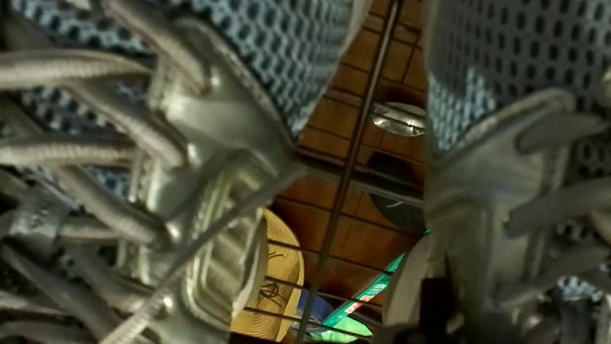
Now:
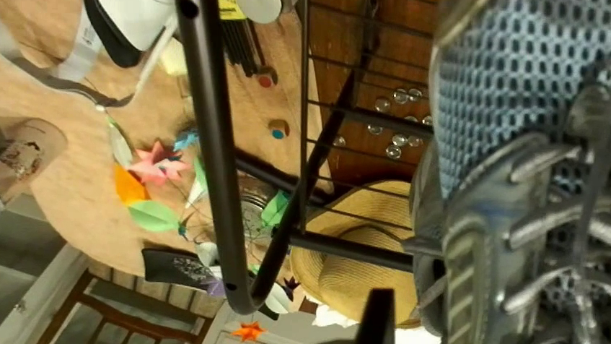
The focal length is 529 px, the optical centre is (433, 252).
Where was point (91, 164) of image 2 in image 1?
out of view
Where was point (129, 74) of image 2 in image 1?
out of view
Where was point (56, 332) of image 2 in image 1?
out of view
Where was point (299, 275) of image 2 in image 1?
hidden
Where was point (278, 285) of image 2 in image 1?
hidden
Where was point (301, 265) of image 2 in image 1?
hidden
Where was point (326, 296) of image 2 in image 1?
hidden
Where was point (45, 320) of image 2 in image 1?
out of view
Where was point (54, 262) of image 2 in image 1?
out of view
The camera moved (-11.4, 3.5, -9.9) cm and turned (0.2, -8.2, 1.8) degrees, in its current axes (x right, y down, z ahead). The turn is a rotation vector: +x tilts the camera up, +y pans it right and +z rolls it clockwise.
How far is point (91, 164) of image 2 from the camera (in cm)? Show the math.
Same point in image 1: out of view, so can't triangulate
Depth ≈ 83.7 cm
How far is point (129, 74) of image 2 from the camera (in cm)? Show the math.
Same point in image 1: out of view, so can't triangulate
Depth ≈ 69.4 cm
